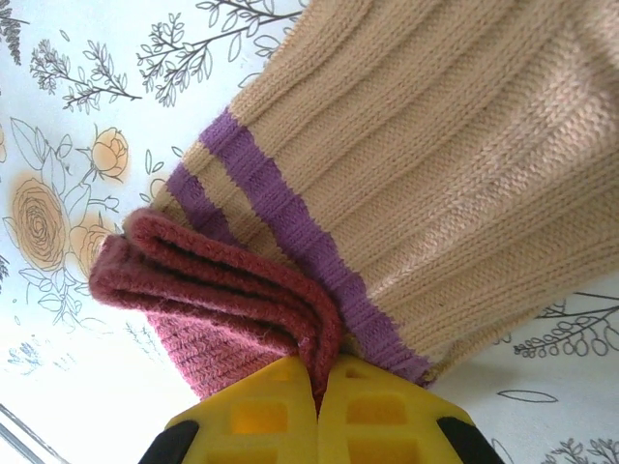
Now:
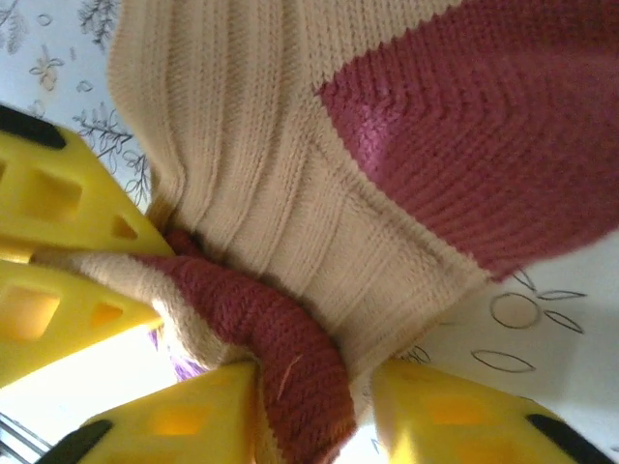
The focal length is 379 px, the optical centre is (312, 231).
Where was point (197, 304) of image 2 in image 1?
moved
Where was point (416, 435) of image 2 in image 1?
on the gripper
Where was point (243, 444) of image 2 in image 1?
on the gripper
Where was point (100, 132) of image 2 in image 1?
[230, 8]
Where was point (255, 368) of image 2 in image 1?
on the gripper
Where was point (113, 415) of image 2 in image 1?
on the gripper
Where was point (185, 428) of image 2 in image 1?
on the gripper
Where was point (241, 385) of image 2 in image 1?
on the gripper
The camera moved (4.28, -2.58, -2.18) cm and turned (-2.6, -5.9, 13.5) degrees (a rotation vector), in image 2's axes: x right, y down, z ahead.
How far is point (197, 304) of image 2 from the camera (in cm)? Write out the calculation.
Same point in image 1: it moved, so can't triangulate
Estimated depth: about 8.0 cm
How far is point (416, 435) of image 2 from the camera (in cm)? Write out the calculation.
Same point in image 1: it moves with the camera, so can't triangulate
Estimated depth: about 5.9 cm
